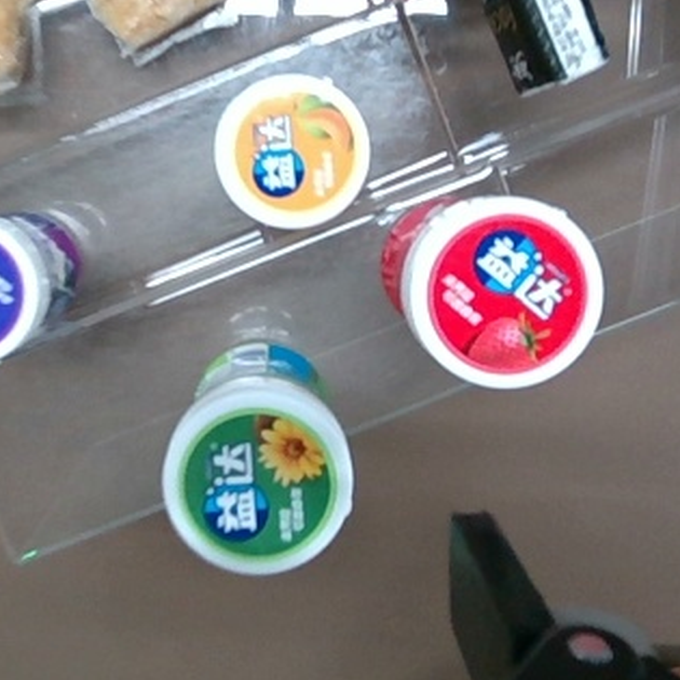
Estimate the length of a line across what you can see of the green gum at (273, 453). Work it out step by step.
Actual size ≈ 5.5 cm
Edges: (164, 506), (337, 422)
Size in pixels = √((337 − 164)² + (506 − 422)²) = 192 px
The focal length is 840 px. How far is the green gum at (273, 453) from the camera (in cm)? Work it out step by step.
Depth = focal length × actual size / size in pixels = 840 × 5.5 / 192 = 24.1 cm
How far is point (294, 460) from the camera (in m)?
0.236
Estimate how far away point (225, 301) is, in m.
0.465
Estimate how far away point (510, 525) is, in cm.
47.4
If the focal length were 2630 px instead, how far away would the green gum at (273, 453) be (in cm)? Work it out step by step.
Depth = focal length × actual size / size in pixels = 2630 × 5.5 / 192 = 75.3 cm
